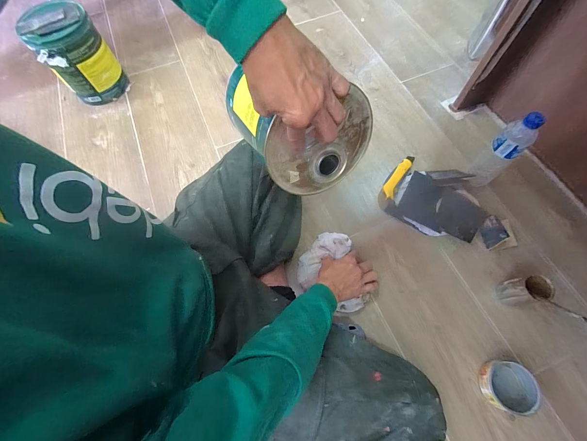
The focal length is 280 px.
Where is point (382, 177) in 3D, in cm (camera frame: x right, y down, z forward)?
(23.6, -11.5, 73.0)

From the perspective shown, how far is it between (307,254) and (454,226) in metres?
0.35

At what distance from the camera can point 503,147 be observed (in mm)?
583

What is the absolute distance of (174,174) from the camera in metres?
0.77

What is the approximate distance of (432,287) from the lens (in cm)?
62.1

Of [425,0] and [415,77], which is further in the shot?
[425,0]

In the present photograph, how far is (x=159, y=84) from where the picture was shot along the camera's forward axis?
916mm

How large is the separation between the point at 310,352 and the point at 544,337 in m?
0.52

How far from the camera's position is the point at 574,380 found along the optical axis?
1.722ft

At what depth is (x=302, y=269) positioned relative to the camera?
2.065 ft

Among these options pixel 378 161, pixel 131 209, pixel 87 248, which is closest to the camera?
pixel 87 248

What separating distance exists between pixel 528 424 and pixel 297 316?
495mm

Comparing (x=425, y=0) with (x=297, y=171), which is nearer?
(x=297, y=171)

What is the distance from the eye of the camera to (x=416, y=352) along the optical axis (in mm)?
564

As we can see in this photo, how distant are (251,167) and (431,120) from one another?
57.1cm

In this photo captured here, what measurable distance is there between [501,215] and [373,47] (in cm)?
68.1

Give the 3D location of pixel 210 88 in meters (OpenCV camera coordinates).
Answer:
(-0.271, -0.431, 0.900)

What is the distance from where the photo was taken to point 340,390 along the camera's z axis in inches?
15.96

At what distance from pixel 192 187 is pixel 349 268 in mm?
379

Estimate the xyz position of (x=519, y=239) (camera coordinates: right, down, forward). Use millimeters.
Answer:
(524, 43, 638)

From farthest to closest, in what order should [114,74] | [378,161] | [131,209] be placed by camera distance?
[114,74]
[378,161]
[131,209]

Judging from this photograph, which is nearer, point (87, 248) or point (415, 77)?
point (87, 248)

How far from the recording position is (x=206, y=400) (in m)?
0.26
